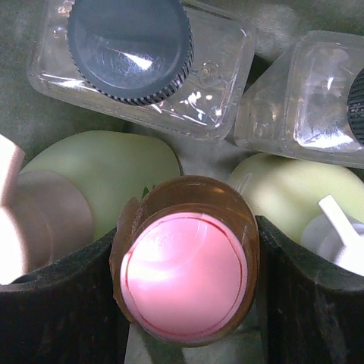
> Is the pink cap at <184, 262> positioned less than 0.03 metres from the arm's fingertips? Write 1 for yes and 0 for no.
0
